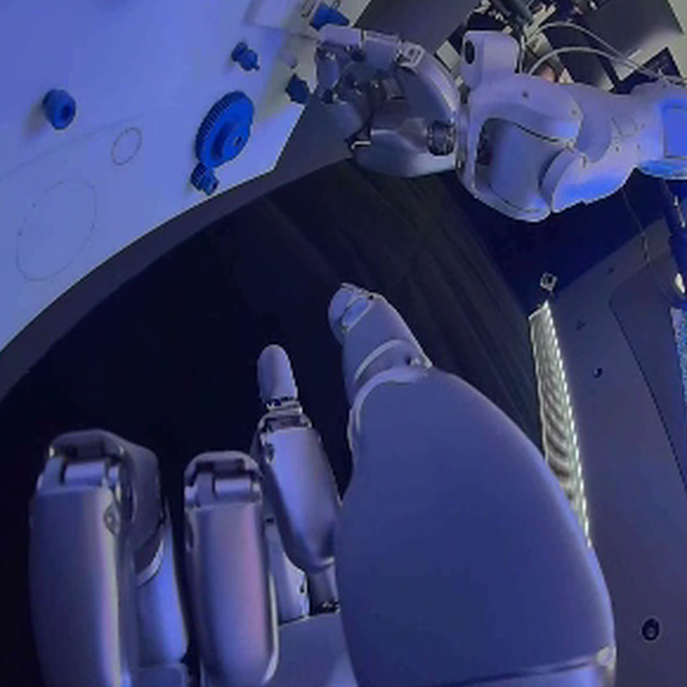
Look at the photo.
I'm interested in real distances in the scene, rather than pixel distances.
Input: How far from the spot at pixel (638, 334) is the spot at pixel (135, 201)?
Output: Straight line: 7.7 ft.
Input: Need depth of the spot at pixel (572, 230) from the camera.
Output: Roughly 7.4 ft from the viewpoint.
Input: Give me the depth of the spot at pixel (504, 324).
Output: 6.8 ft or so.
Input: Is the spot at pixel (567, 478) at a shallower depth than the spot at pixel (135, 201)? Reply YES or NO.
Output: NO
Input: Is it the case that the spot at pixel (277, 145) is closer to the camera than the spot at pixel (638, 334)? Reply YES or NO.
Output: YES
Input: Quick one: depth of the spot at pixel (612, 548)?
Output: It's 3.1 ft away.
